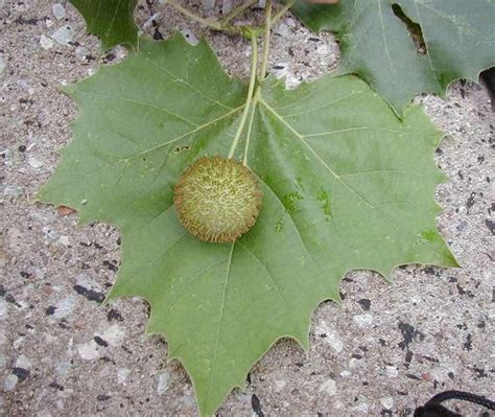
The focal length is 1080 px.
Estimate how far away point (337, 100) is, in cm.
39.6
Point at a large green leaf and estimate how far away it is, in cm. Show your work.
Location: (299, 225)
Edge pixels: (57, 168), (443, 240)
Span in the image = √((443 - 57)² + (240 - 168)²) = 393 px
Physical span ≈ 14.1 cm
Depth = focal length · physical span / span in the image = 1080 · 14.1 / 393 = 38.7 cm
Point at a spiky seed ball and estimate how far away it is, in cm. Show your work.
Location: (217, 199)
Edge pixels: (179, 179), (255, 219)
Span in the image = √((255 - 179)² + (219 - 179)²) = 86 px
Physical span ≈ 3.0 cm
Depth = focal length · physical span / span in the image = 1080 · 3.0 / 86 = 37.7 cm
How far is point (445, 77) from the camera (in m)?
0.404
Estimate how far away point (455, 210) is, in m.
0.404
